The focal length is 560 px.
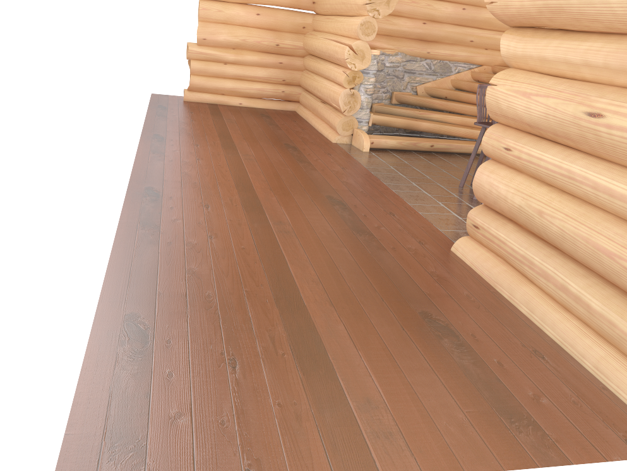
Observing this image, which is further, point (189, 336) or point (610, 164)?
point (610, 164)

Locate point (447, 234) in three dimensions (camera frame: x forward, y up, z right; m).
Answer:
(5.54, 0.01, 1.33)

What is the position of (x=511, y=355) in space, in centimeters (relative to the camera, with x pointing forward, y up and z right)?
(349, -75, 123)

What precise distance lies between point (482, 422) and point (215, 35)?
9889 mm

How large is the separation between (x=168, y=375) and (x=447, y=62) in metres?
9.17

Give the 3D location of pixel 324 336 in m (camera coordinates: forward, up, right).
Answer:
(3.44, -0.62, 0.07)

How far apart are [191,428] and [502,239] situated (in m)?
2.98

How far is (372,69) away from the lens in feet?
29.3

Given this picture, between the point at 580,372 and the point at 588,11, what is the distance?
7.54 feet

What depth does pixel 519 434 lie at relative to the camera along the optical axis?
9.12 ft

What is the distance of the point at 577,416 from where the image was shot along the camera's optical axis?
9.78 ft

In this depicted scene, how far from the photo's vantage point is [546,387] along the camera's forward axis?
10.5ft

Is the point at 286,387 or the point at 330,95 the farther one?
the point at 330,95

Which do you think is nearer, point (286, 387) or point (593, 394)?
point (286, 387)

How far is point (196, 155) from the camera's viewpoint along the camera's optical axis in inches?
288

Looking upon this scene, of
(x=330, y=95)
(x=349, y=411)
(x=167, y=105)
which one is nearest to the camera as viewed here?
(x=349, y=411)

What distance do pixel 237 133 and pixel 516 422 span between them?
6.98 metres

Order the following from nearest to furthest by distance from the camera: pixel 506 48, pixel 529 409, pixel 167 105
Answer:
pixel 529 409, pixel 506 48, pixel 167 105

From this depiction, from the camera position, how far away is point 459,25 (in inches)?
403

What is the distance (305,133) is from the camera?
380 inches

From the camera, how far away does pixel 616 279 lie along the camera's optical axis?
11.0ft

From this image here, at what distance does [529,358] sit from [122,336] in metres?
2.45

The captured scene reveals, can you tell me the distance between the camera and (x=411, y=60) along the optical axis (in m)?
10.3
